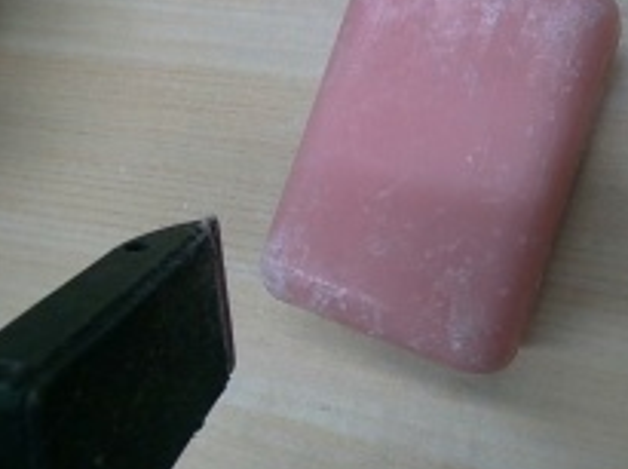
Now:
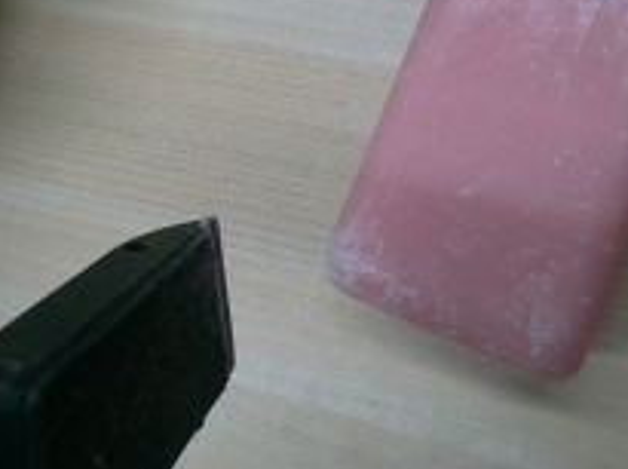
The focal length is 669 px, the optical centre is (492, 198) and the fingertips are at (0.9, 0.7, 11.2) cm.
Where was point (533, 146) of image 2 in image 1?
[446, 145]
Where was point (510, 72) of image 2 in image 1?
[421, 75]
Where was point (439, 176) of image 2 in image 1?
[359, 180]
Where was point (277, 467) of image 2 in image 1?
out of view
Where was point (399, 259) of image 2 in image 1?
[325, 262]
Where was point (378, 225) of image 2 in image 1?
[304, 231]
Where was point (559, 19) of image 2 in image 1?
[465, 22]
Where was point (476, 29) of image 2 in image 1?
[389, 36]
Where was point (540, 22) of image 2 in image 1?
[448, 26]
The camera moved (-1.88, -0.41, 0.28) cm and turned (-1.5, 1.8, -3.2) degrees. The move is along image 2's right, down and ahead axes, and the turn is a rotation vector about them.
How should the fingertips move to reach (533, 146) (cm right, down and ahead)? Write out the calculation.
In image 1: (446, 145)
Lens distortion: small
With the camera's turn undone = (446, 145) rotated by (1.5, -1.8, 3.2) degrees = (428, 124)
Parallax in x = 428 - 533 = -105 px
Pixels from centre = 428 - 492 = -64 px
Depth = (focal length × move right - pixels from centre × move ahead) / parallax = (669 × (-1.88) - (-64) × 0.28) / (-105) = (-1257.72 - (-17.92)) / (-105) = -1239.8 / (-105) = 11.8 cm
Right of the camera = (x - centre x) × depth / focal length = (533 - 492) × 11.8 / 669 = 0.7 cm
Down from the camera = (y - centre y) × depth / focal length = (146 - 198) × 11.8 / 669 = -0.9 cm
Offset = (right, down, depth) - fingertips = (0.7, -0.9, 11.8) - (0.9, 0.7, 11.2) = (-0.2, -1.6, 0.6) cm
Would the fingertips close on that exact spot? maybe
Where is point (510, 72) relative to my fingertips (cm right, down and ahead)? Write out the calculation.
In image 1: (421, 75)
Lens distortion: small
With the camera's turn undone = (421, 75) rotated by (1.5, -1.8, 3.2) degrees = (407, 52)
Parallax in x = 407 - 510 = -103 px
Pixels from centre = 407 - 492 = -85 px
Depth = (focal length × move right - pixels from centre × move ahead) / parallax = (669 × (-1.88) - (-85) × 0.28) / (-103) = (-1257.72 - (-23.8)) / (-103) = -1233.92 / (-103) = 12.0 cm
Right of the camera = (x - centre x) × depth / focal length = (510 - 492) × 12.0 / 669 = 0.3 cm
Down from the camera = (y - centre y) × depth / focal length = (72 - 198) × 12.0 / 669 = -2.3 cm
Offset = (right, down, depth) - fingertips = (0.3, -2.3, 12.0) - (0.9, 0.7, 11.2) = (-0.6, -3.0, 0.8) cm
Would the fingertips close on that exact spot? no
